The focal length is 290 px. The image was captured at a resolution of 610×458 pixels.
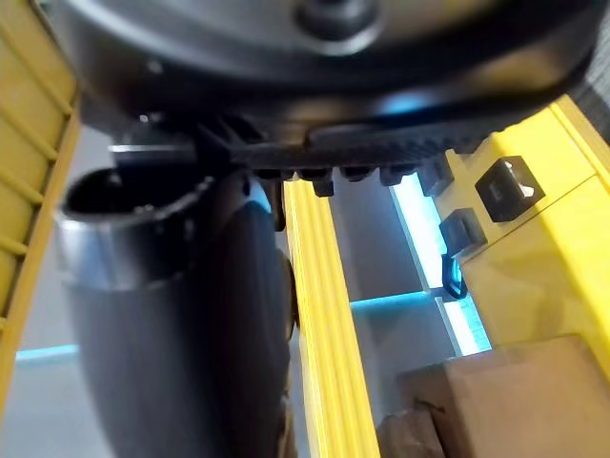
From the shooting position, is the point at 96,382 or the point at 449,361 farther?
the point at 449,361

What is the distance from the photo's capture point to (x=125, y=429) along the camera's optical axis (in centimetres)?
4.8

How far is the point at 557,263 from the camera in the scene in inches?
23.99

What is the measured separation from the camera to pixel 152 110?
5.3 cm

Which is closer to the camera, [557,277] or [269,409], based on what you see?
[269,409]

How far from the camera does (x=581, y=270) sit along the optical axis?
0.551m

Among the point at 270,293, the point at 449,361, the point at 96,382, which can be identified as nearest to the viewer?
the point at 96,382

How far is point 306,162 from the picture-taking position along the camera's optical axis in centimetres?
7.4

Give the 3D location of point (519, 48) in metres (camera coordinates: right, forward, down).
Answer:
(0.035, 0.048, -0.032)

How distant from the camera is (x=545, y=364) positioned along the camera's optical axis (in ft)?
1.610

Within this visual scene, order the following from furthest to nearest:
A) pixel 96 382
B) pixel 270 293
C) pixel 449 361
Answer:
pixel 449 361 → pixel 270 293 → pixel 96 382

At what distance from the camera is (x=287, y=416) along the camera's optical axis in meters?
0.090

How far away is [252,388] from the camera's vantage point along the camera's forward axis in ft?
0.214

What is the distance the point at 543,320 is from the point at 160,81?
2.709 feet

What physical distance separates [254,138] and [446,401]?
1.806 ft

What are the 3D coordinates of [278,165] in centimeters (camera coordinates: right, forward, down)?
(-0.9, 7.4, -1.8)

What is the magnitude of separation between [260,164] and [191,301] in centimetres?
3.8

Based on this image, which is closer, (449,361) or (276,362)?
(276,362)

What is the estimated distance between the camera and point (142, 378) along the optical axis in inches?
1.84

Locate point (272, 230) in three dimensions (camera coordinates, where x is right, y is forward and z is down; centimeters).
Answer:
(-1.1, 7.8, -0.1)

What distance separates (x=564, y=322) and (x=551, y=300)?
4.8cm

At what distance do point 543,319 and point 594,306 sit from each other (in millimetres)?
126
